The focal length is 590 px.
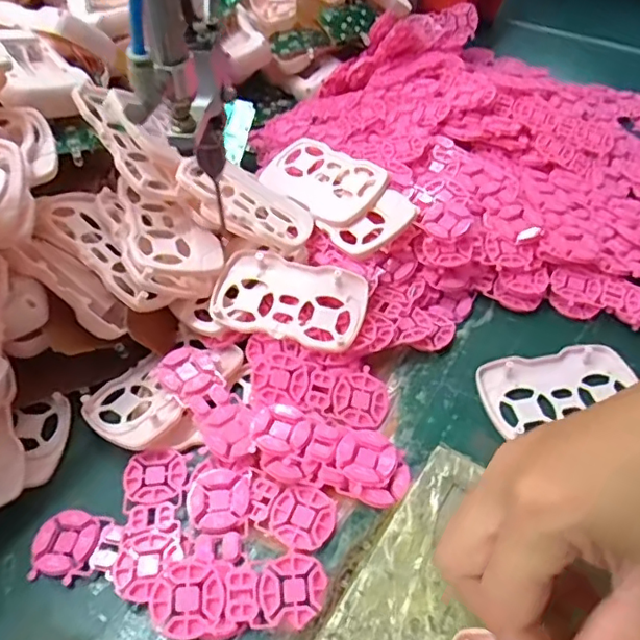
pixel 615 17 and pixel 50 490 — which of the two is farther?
pixel 615 17

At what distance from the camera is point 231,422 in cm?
31.1

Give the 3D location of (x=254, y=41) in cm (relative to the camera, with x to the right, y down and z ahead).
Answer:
(-5.9, -25.1, 52.8)

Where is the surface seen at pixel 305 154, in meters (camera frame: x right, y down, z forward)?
(-0.010, -0.119, 0.423)

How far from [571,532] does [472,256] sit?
232 millimetres

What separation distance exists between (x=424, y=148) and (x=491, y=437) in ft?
0.72

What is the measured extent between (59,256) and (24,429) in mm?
97

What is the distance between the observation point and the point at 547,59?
66.9 centimetres

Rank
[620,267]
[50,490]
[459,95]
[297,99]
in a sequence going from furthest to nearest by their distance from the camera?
[297,99] > [459,95] > [620,267] > [50,490]

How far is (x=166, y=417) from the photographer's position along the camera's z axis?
31.2cm

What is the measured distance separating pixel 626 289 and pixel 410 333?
0.475 ft

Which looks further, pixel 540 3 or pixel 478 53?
pixel 540 3

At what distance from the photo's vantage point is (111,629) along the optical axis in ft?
0.84

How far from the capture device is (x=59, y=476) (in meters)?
0.31

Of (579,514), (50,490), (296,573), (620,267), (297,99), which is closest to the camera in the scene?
(579,514)

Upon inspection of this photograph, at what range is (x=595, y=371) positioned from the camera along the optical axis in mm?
341

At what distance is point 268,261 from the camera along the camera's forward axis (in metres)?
0.36

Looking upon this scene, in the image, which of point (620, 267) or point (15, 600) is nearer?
point (15, 600)

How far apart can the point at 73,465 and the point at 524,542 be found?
237 millimetres

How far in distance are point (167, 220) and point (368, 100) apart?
0.729ft

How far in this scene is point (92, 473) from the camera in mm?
308

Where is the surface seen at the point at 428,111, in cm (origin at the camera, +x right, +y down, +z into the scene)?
(8.5, -16.4, 46.0)

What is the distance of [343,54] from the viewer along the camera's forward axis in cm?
55.7
